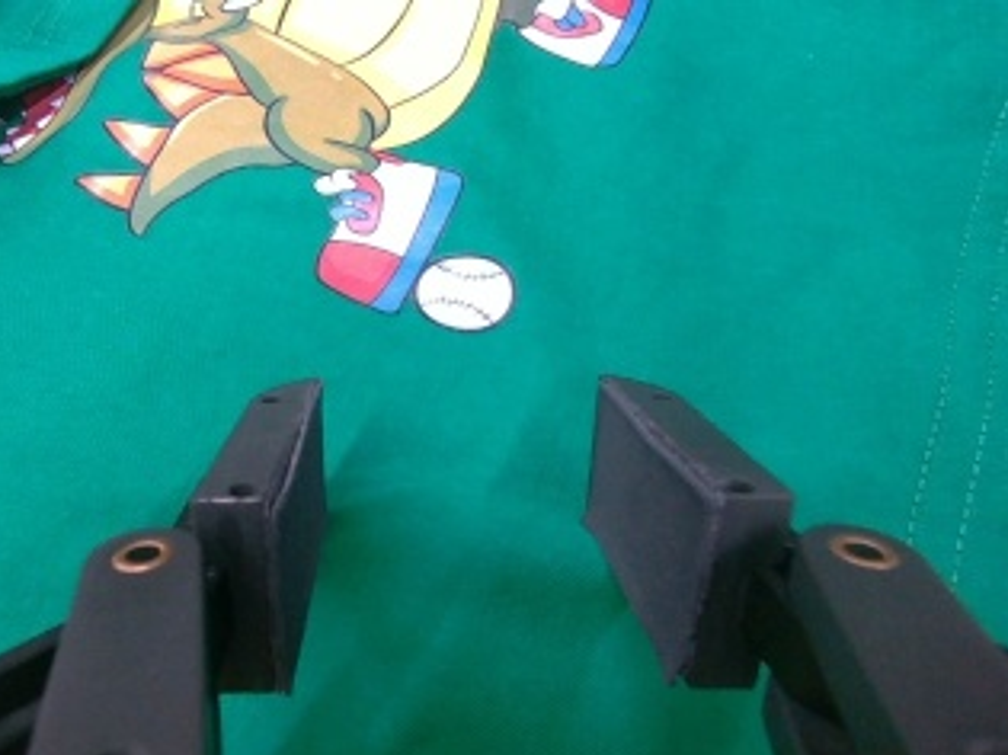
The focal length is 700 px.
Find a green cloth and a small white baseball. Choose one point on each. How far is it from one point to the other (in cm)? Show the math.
Green cloth: at (776, 203), depth: about 14.9 cm
Small white baseball: at (465, 286), depth: about 13.5 cm
Offset across the image: about 7.1 cm
Depth offset = 14.9 - 13.5 = 1.4 cm
Distance = sqrt(offset across the image^2 + depth offset^2) = sqrt(7.1^2 + 1.4^2) = 7.2 cm
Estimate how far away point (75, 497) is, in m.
0.109
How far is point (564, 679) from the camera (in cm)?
9.5
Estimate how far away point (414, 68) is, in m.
0.170
